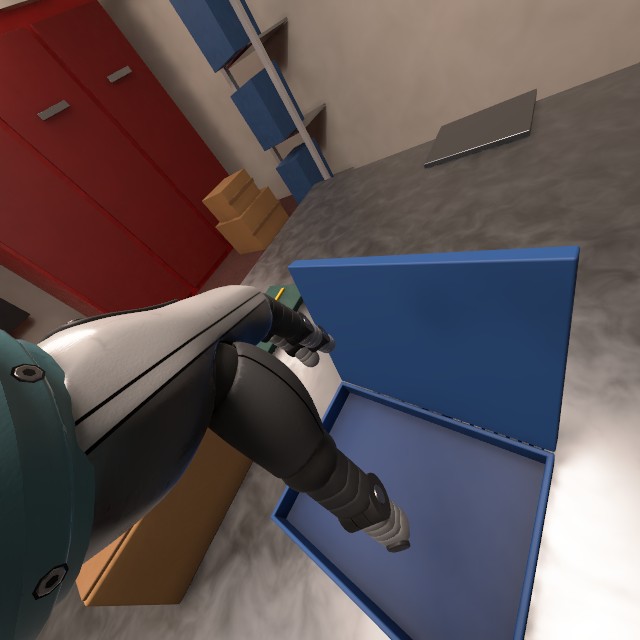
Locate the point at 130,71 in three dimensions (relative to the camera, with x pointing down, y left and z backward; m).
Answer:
(-2.545, 1.941, -2.864)

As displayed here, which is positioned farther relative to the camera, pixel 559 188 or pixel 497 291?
pixel 559 188

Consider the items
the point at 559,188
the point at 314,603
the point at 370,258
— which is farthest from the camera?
the point at 559,188

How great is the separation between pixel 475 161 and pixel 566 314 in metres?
0.731

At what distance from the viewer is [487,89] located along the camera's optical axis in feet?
7.555

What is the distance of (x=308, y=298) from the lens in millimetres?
378

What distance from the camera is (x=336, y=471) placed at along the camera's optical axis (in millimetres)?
99

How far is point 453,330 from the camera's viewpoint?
26.3cm

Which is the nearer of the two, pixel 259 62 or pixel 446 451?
pixel 446 451

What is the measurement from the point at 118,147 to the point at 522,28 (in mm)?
3590

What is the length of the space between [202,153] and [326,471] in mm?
4270

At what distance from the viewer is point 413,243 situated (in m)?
0.662

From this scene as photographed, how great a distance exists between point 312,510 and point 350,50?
3.383 meters

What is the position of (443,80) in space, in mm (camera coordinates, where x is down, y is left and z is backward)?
(-2032, -1048, -2373)

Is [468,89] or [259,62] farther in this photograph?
[259,62]

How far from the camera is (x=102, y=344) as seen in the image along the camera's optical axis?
58mm

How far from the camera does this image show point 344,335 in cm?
38.1

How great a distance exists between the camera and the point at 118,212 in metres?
2.855

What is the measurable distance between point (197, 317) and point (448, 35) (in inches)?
125.18

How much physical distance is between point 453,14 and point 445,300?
299.9cm

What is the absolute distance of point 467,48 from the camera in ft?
7.099

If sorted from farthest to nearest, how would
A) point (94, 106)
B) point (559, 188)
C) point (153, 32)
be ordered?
point (153, 32) → point (94, 106) → point (559, 188)

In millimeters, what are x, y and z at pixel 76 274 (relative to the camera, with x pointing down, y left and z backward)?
(-427, 2285, -2624)
